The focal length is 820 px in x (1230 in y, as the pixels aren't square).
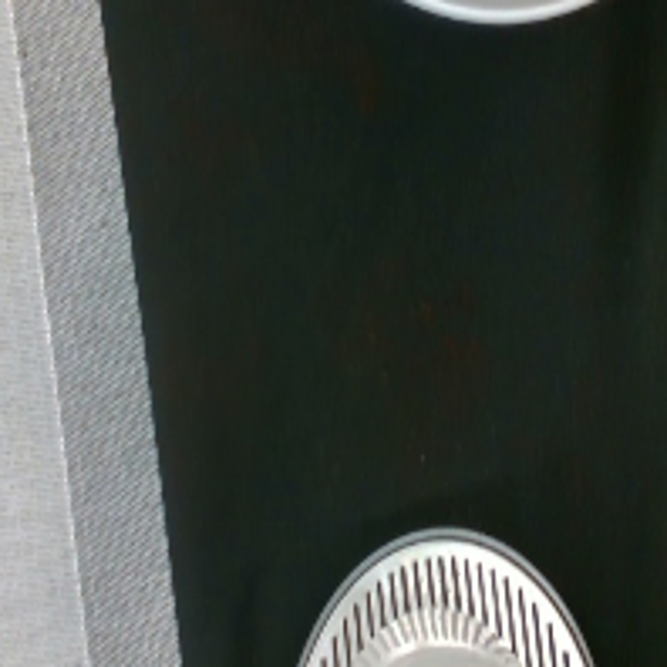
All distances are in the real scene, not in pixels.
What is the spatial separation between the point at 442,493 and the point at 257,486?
0.294 feet

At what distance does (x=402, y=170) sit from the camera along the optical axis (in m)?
0.41

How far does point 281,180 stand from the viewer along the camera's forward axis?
40.7 cm

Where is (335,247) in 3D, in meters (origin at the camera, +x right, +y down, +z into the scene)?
(0.001, -0.028, 0.406)

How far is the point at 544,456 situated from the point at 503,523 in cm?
3.0

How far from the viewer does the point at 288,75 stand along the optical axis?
0.41 m

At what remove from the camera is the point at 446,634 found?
35.8 cm

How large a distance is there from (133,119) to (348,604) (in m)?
0.19

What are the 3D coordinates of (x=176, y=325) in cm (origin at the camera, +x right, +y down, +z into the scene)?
(-7.6, -0.3, 40.1)

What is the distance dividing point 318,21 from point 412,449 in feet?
0.49

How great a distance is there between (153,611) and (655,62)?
305mm

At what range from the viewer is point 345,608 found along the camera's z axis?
1.220ft

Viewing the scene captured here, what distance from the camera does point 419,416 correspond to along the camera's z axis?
0.40 m

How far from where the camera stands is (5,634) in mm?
390

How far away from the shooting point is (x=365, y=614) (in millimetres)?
371

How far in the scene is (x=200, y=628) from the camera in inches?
15.44

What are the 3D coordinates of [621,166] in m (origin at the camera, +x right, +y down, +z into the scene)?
(0.144, -0.056, 0.414)

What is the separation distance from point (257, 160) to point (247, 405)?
0.265ft
